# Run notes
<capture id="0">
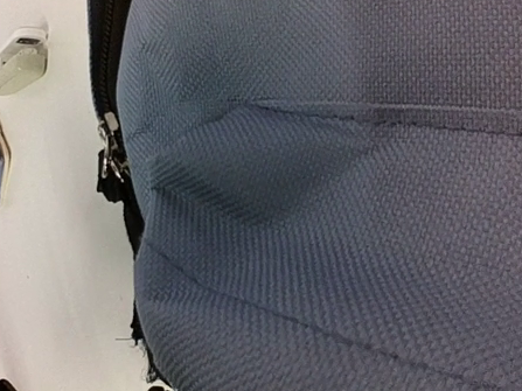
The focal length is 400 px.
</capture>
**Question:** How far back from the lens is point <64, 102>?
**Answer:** About 27.6 cm.

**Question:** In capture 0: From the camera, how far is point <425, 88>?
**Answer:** About 7.1 cm.

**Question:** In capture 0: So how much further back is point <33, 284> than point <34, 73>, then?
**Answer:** About 4.9 cm.

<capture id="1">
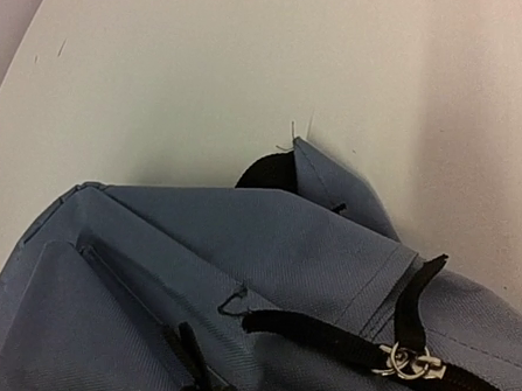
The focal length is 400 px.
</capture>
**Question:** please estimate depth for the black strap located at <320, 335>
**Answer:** About 12.0 cm.

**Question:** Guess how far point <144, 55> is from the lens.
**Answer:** About 33.7 cm.

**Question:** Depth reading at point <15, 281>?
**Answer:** About 20.6 cm.

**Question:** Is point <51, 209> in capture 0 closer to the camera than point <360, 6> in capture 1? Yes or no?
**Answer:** No.

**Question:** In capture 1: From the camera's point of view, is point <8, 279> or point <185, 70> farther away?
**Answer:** Point <185, 70>.

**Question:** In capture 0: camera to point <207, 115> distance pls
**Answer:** About 9.2 cm.

